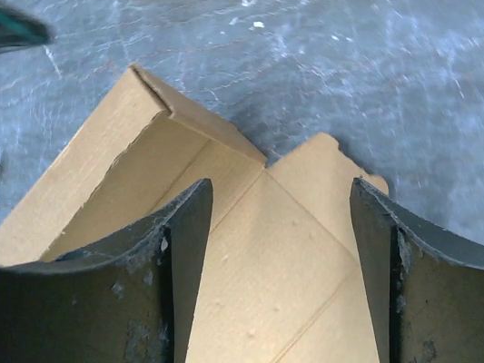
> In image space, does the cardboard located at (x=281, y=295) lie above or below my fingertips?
below
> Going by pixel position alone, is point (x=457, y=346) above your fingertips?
no
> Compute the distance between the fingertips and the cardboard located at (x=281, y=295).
~10.8 centimetres
